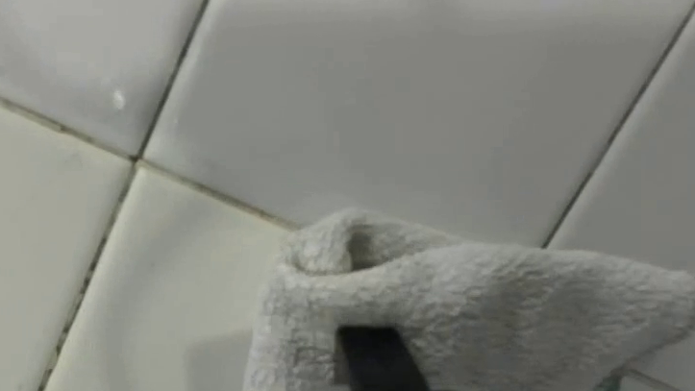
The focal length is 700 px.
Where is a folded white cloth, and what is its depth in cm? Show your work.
Location: (492, 312)
Edge pixels: (259, 302), (642, 359)
Apparent size = √((642 − 259)² + (359 − 302)²) = 387 px
True size ≈ 10.1 cm
Distance from the camera = focal length × true size ÷ apparent size = 700 × 10.1 ÷ 387 = 18.3 cm
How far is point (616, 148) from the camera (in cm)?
18.6
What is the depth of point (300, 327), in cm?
16.9
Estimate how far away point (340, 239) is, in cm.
17.3
